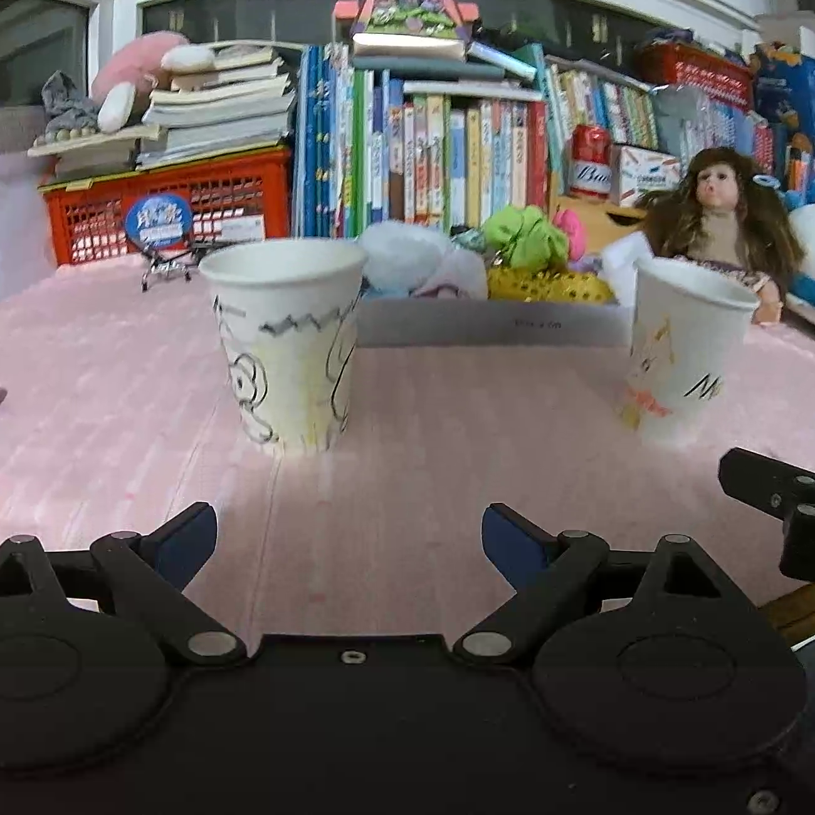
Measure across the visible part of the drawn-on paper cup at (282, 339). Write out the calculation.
Real size ≈ 10.5 cm
Endpoints: (282, 239), (282, 449)
Apparent size = 449 - 239 = 210 px
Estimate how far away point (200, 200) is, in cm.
57.8
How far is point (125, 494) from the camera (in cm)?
19.3
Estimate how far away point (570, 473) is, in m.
0.205
